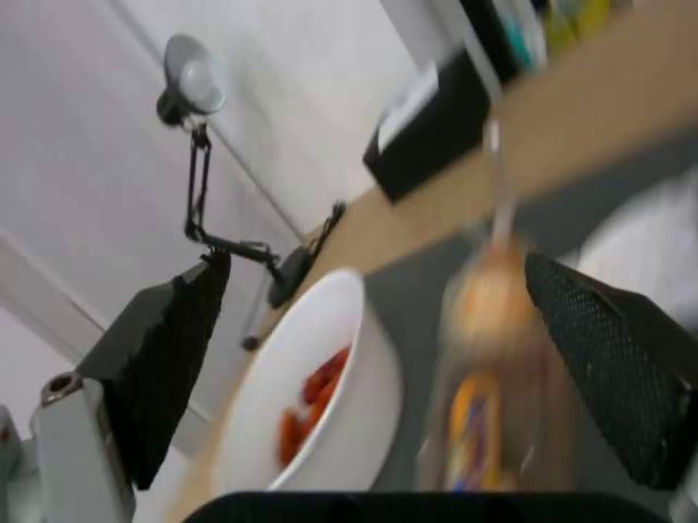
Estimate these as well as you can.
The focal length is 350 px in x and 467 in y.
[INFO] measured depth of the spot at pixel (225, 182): 108.2 centimeters
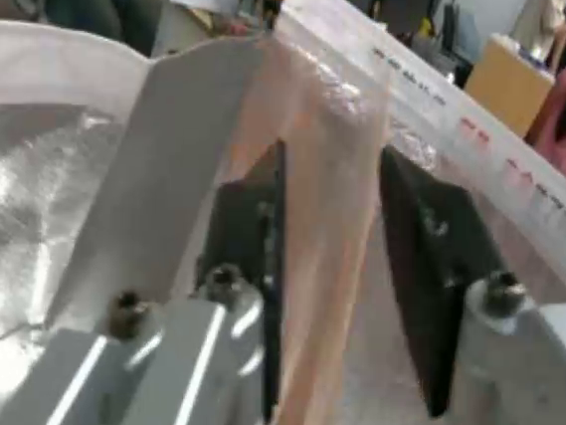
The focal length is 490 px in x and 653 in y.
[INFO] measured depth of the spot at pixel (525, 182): 22.1 centimeters
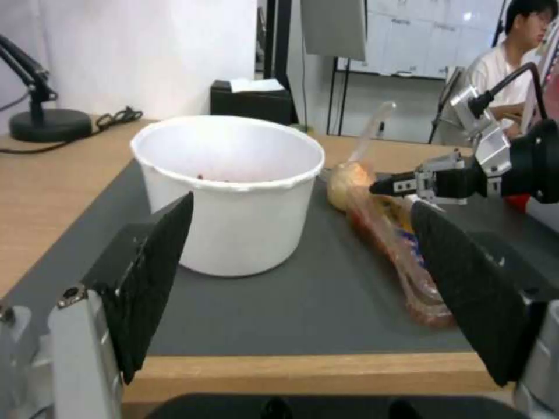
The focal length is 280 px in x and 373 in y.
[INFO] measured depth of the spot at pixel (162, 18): 79.0 centimeters
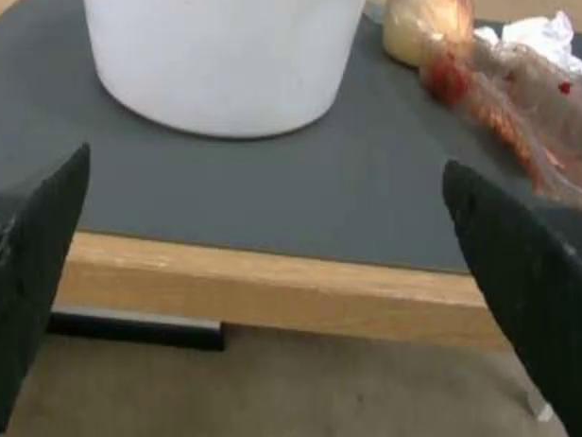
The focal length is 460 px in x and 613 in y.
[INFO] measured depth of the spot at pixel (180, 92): 27.4 centimeters
